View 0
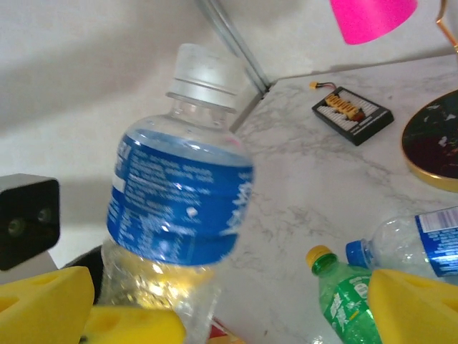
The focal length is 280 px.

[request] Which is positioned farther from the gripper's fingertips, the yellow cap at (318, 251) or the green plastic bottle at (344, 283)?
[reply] The yellow cap.
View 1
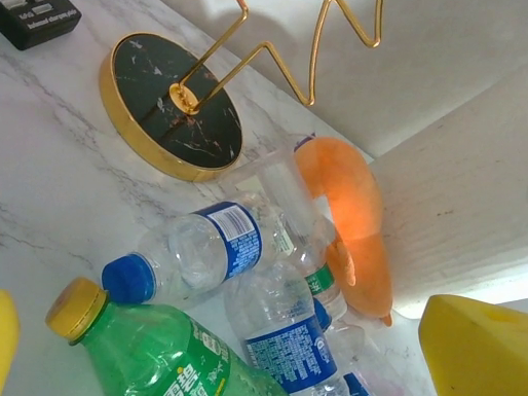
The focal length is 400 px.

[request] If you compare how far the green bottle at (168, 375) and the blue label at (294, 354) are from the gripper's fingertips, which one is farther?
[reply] The blue label.
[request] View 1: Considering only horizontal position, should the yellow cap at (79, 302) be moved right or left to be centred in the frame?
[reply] Right.
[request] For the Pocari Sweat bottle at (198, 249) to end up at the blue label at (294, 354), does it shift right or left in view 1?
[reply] Right.
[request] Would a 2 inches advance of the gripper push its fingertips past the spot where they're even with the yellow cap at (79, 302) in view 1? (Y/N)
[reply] N.
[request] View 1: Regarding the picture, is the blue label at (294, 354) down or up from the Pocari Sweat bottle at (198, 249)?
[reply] Down.
